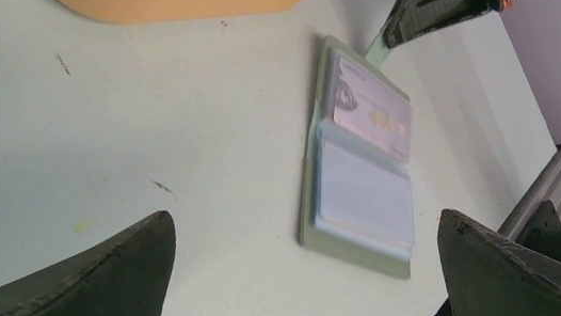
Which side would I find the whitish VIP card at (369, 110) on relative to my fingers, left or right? Right.
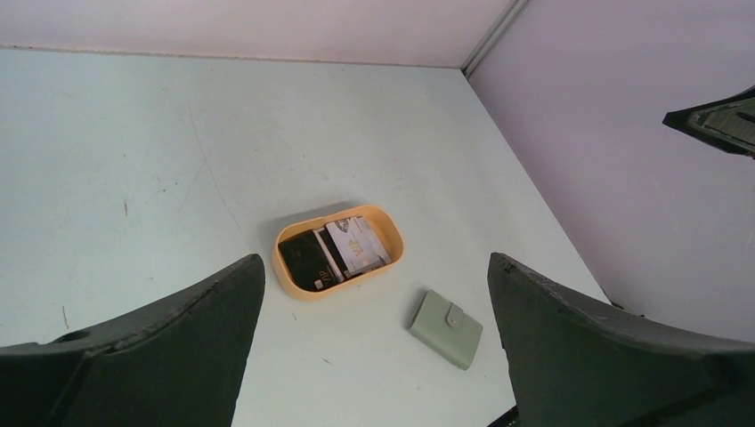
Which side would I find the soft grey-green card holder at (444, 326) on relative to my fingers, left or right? Right.
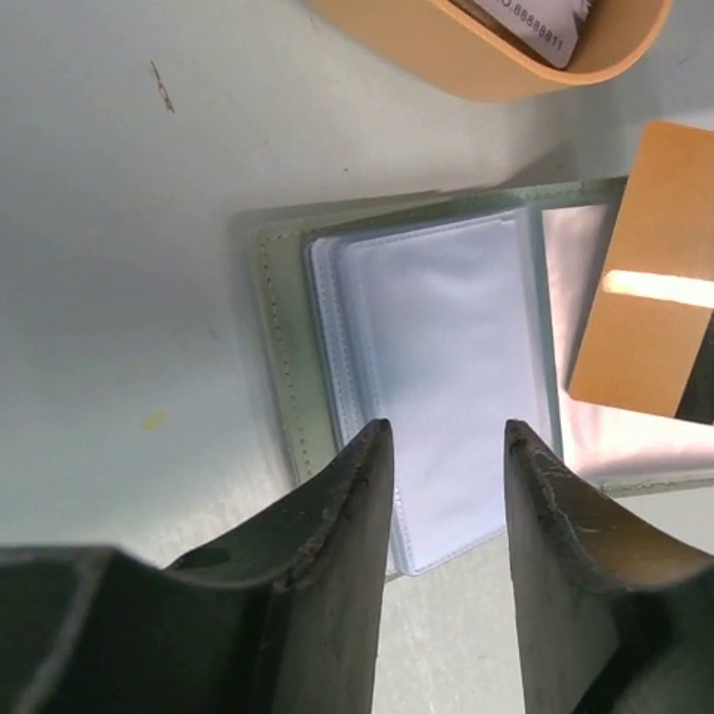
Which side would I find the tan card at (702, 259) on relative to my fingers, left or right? Right.
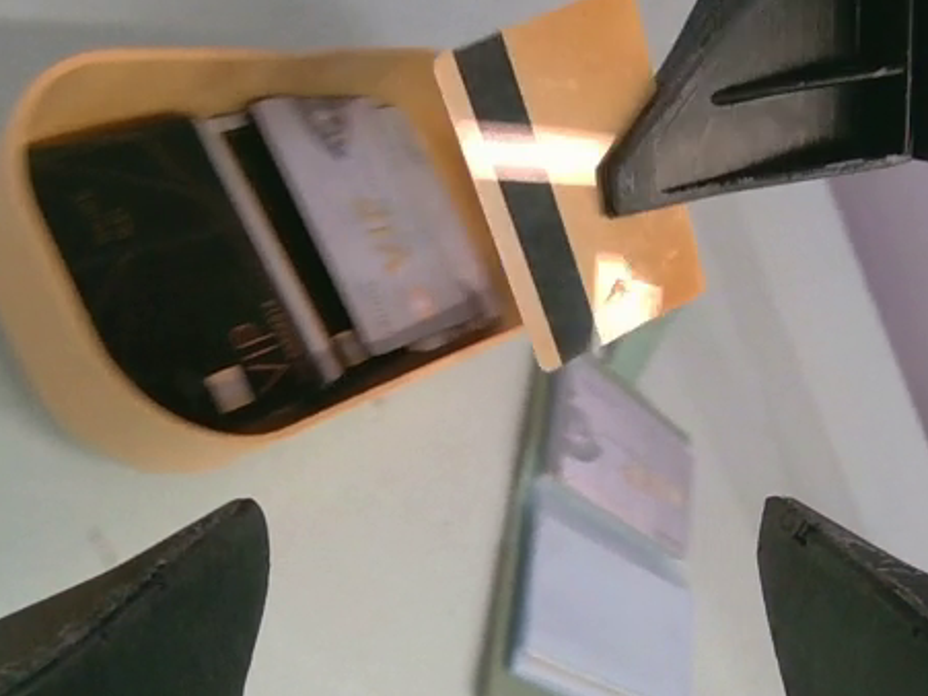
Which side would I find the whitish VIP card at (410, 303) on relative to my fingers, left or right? Left.
